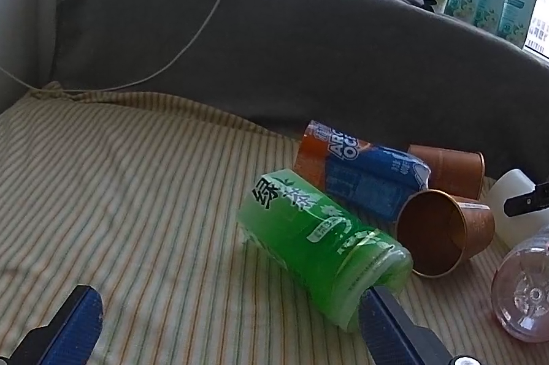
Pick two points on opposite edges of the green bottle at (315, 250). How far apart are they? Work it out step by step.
Real size ≈ 5.3 cm
Edges: (294, 275), (349, 212)
Apparent size = sqrt((349 - 294)^2 + (275 - 212)^2) = 84 px
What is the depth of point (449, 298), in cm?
26.1
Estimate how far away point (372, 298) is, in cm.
10.5
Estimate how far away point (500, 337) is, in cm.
22.7
